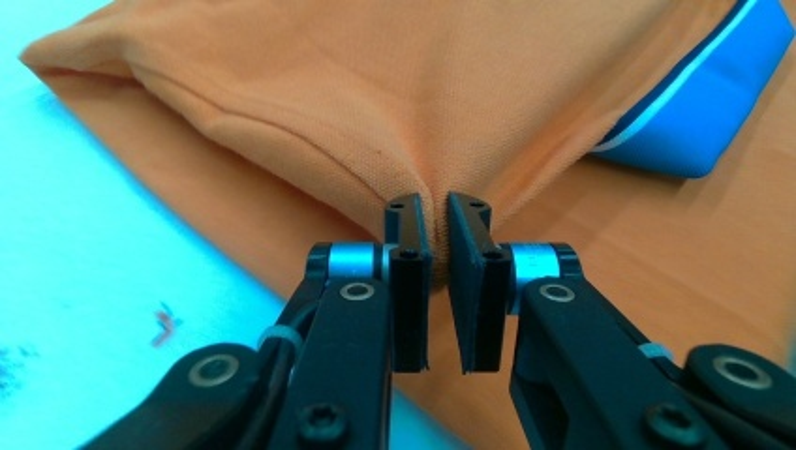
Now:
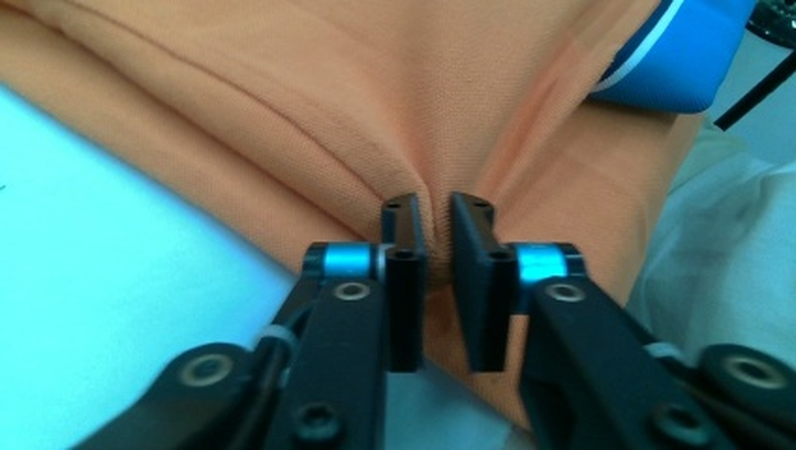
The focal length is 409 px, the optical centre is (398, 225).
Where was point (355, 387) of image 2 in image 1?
on the gripper
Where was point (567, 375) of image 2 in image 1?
on the gripper
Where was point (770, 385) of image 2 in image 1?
on the gripper
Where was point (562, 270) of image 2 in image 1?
on the gripper
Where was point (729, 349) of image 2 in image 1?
on the gripper
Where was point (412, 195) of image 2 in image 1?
moved
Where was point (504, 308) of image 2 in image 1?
on the gripper
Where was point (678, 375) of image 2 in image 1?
on the gripper
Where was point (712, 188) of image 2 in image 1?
out of view
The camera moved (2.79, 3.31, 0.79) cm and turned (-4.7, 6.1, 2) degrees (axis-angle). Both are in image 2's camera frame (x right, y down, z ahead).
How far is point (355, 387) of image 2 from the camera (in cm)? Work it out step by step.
In image 1: it moves with the camera, so can't triangulate
Depth ≈ 5.2 cm
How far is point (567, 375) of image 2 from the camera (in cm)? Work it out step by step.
In image 1: it moves with the camera, so can't triangulate
Depth ≈ 5.8 cm
